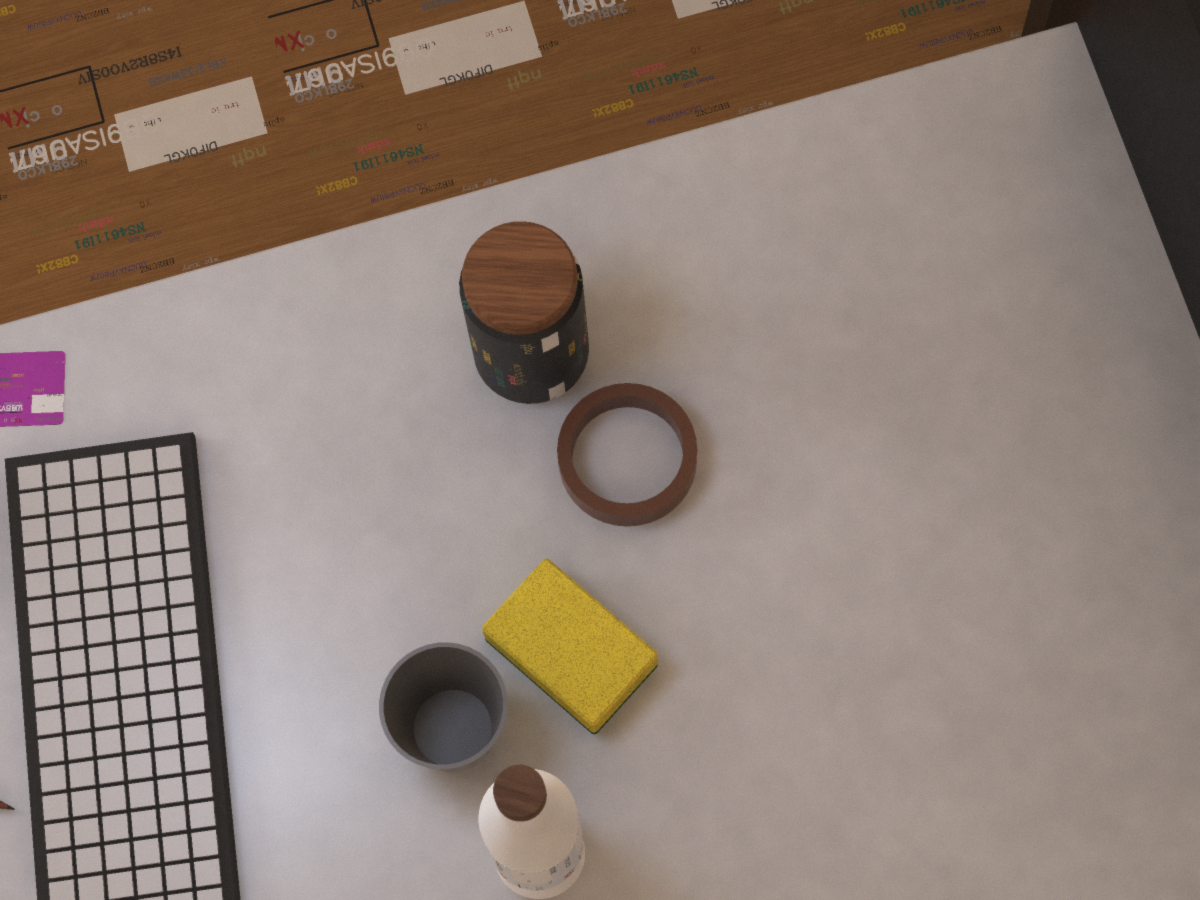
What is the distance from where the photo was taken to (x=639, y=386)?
1.788m

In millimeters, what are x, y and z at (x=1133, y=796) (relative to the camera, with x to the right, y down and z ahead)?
(349, 227, 1719)

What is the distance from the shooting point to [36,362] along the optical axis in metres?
1.830

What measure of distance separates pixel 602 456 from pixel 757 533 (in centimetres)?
11.9

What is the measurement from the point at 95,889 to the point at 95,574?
0.211 metres

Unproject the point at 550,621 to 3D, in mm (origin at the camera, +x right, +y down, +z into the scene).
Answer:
(-33, 113, 1732)

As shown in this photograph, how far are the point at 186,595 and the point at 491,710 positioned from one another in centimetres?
22.1

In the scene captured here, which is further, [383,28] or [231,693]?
[383,28]

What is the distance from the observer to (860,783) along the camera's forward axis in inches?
67.97

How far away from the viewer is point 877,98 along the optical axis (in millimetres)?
1874

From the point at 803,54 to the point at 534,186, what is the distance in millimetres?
1093

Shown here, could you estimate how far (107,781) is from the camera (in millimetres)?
1724

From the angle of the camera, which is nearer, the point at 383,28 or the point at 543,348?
the point at 543,348

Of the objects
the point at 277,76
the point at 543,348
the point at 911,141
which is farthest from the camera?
the point at 277,76

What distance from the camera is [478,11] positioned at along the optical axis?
2917 millimetres

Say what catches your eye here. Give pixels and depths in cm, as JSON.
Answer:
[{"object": "cup", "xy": [443, 706], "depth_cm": 174.6}, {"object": "keyboard", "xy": [120, 674], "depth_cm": 174.5}]

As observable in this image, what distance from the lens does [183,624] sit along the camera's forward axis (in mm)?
1754

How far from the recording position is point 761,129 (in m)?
1.869
